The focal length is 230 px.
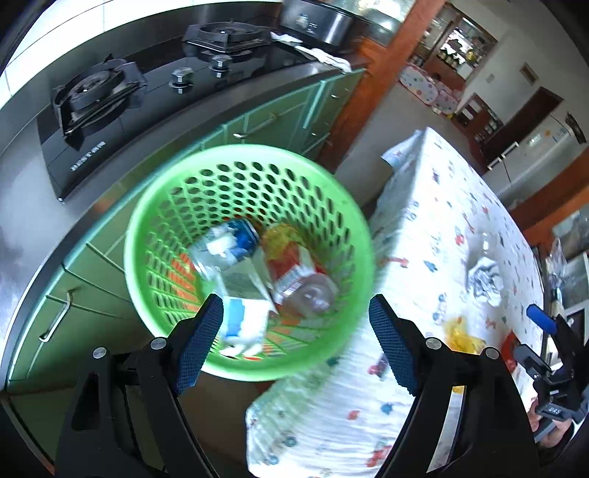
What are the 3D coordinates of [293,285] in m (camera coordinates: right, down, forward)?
(-0.004, 0.050, 0.232)

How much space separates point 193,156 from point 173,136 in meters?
0.098

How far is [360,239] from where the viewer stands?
0.261m

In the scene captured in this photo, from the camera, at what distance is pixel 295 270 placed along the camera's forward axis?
0.781ft

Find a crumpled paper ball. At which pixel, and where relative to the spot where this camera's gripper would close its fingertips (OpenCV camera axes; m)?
[484,279], offset (0.308, 0.035, 0.142)

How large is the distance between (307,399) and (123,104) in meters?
0.551

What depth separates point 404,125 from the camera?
211.1 cm

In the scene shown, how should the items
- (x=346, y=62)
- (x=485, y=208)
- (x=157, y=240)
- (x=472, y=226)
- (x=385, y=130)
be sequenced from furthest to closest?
(x=385, y=130) > (x=346, y=62) > (x=485, y=208) > (x=472, y=226) > (x=157, y=240)

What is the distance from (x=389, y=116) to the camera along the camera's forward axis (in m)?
2.084

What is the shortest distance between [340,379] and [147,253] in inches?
9.60

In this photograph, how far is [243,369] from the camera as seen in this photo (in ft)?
0.557

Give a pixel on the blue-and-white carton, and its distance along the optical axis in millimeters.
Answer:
[241,316], 197 millimeters

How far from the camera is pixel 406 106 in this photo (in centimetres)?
242.9

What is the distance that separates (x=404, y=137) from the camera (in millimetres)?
1969

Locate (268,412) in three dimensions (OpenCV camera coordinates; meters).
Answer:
(-0.034, 0.214, 0.216)

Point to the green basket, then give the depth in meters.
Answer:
(333, 191), 0.282 meters

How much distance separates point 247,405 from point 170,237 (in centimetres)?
85.3

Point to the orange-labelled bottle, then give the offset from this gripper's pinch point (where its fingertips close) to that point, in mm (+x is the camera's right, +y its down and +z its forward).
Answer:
(298, 272), offset (2, 2, 104)

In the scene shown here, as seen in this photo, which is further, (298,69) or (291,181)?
(298,69)

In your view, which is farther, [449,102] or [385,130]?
[449,102]

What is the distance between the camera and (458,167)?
468 millimetres
